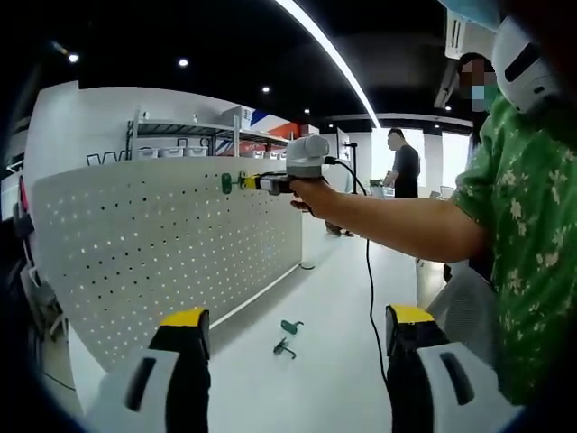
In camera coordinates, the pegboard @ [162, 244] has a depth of 267 millimeters.
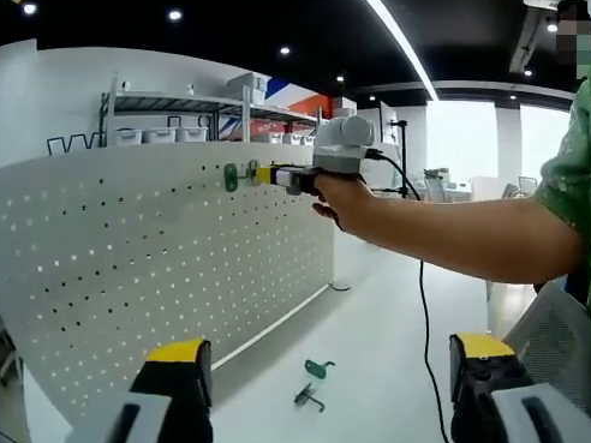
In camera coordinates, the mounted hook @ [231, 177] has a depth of 388 millimeters.
